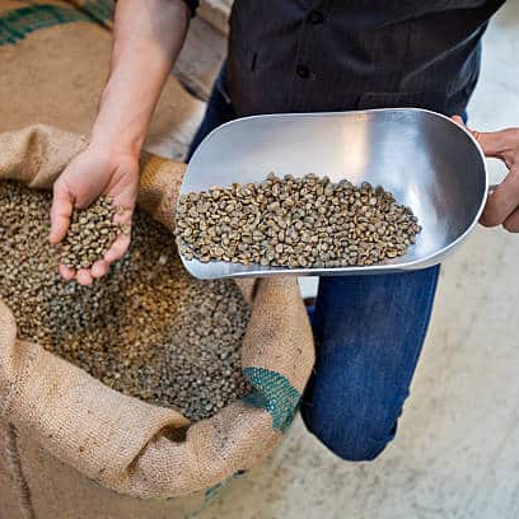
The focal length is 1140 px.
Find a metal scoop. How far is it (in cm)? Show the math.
Position in the image: (354, 157)
Opposite edges: (188, 167), (486, 179)
Span in pixels = √((486 - 188)² + (179 - 167)²) = 298 px
Real span ≈ 25.0 cm
Distance from the camera = focal length × real span / span in pixels = 1140 × 25.0 / 298 = 95.6 cm
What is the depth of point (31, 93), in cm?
117.2
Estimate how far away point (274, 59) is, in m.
0.939
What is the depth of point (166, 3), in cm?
99.6
